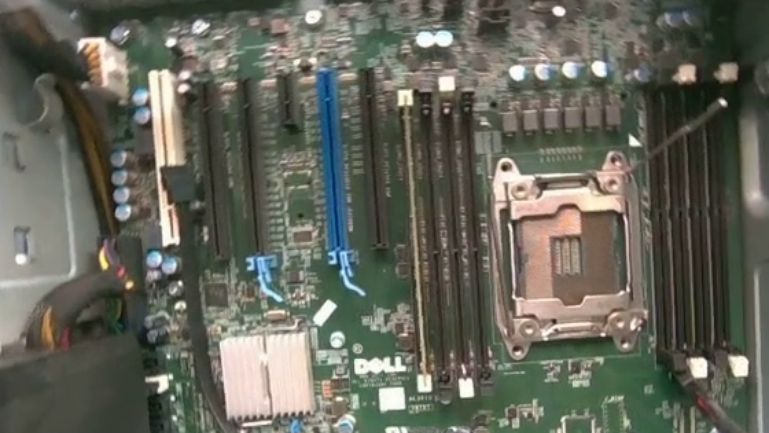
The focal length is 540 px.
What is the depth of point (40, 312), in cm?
21.4
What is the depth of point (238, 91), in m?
0.270
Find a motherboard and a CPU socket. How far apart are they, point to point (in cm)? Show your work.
Motherboard: at (451, 237), depth ≈ 27.7 cm
CPU socket: at (566, 230), depth ≈ 27.5 cm
Offset across the image ≈ 5.9 cm
Depth offset = 27.7 - 27.5 = 0.2 cm
Total distance = √(offset across the image² + depth offset²) = √(5.9² + 0.2²) = 5.9 cm
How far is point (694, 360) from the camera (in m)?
0.264
